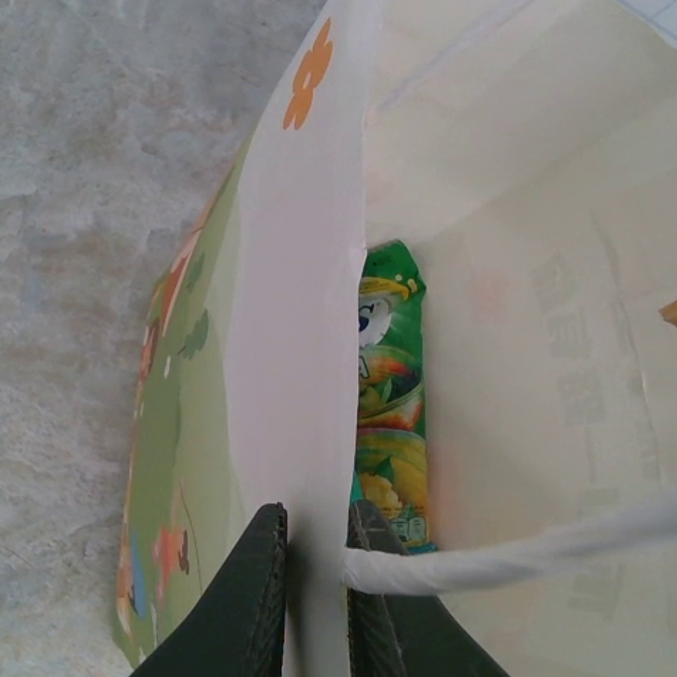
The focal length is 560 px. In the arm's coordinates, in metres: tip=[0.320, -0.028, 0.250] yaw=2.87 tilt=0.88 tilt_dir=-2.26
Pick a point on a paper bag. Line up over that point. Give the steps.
Paper bag: at (565, 171)
Where the gripper would land: (317, 530)
Gap right in the picture ≈ 0.153 m
Gap up in the picture ≈ 0.150 m
Picture right, in the arm's axes = (cos(yaw), sin(yaw)) = (cos(2.87), sin(2.87)) = (-0.963, 0.268)
Picture up, in the arm's axes = (-sin(yaw), cos(yaw)) = (-0.268, -0.963)
Move = gap right × picture right + gap up × picture up = 0.153 × (-0.963, 0.268) + 0.150 × (-0.268, -0.963) = (-0.188, -0.103) m
New position = tip + move = (0.320, -0.028) + (-0.188, -0.103) = (0.132, -0.131) m
Distance to move = √((-0.188)² + (-0.103)²) = 0.214 m
Lined up to begin with (within 0.02 m)? 0.214 ≥ 0.02, so no
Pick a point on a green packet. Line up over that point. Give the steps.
Green packet: at (391, 467)
Where the gripper would land: (317, 530)
Gap right in the picture ≈ 0.114 m
Gap up in the picture ≈ 0.024 m
Picture right, in the arm's axes = (cos(yaw), sin(yaw)) = (cos(2.87), sin(2.87)) = (-0.963, 0.268)
Picture up, in the arm's axes = (-sin(yaw), cos(yaw)) = (-0.268, -0.963)
Move = gap right × picture right + gap up × picture up = 0.114 × (-0.963, 0.268) + 0.024 × (-0.268, -0.963) = (-0.116, 0.007) m
New position = tip + move = (0.320, -0.028) + (-0.116, 0.007) = (0.204, -0.021) m
Distance to move = √((-0.116)² + 0.007²) = 0.116 m
Lined up to begin with (within 0.02 m)? 0.116 ≥ 0.02, so no
